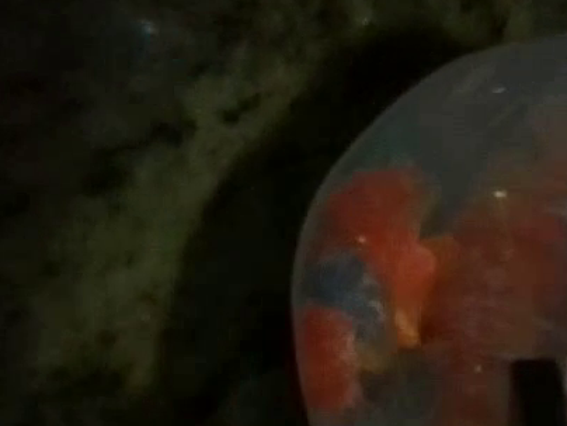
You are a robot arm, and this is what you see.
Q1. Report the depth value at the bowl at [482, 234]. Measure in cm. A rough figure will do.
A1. 18 centimetres

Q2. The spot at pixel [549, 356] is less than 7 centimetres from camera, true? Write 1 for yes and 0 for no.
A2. 0

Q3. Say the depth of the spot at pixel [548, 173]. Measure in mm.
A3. 173 millimetres

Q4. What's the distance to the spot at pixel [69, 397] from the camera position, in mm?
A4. 226 millimetres

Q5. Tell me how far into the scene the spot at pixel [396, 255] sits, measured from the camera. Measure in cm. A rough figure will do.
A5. 19 centimetres

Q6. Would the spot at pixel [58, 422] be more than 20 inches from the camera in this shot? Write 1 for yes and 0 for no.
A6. 0

